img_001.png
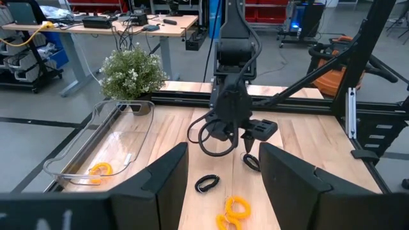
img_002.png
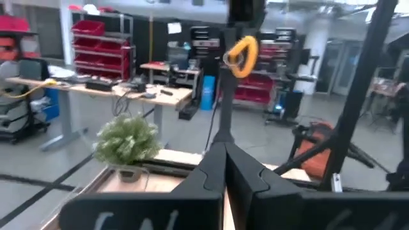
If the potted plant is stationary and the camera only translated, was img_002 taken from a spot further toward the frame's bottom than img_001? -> no
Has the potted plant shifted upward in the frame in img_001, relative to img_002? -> yes
